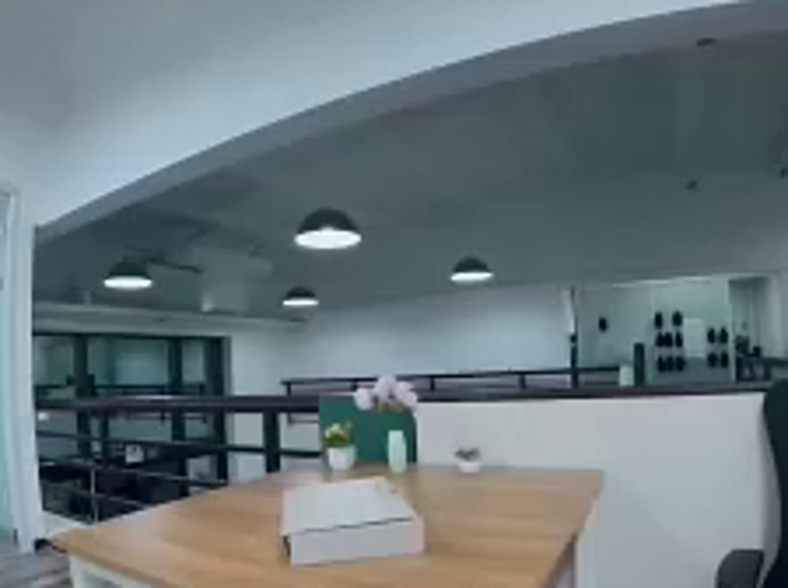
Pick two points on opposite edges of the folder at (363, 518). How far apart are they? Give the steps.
Real size ≈ 23.8 cm
Endpoints: (281, 527), (413, 513)
Apparent size = √((413 − 281)² + (527 − 513)²) = 133 px
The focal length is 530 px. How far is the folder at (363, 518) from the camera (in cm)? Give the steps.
Distance = focal length × real size / apparent size = 530 × 23.8 / 133 = 94.8 cm
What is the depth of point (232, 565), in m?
0.87
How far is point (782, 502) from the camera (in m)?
1.16
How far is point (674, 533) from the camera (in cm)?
137.8
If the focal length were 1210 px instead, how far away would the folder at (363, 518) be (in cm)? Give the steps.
Distance = focal length × real size / apparent size = 1210 × 23.8 / 133 = 216.5 cm
